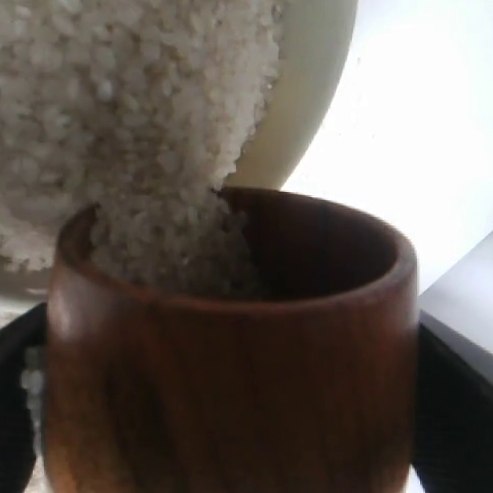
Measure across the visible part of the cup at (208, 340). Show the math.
True size ≈ 6.4 cm
Edge pixels: (48, 340), (416, 340)
Apparent size = 416 − 48 = 368 px
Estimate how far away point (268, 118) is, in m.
0.170
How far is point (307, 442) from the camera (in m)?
0.073
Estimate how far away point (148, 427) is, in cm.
7.2
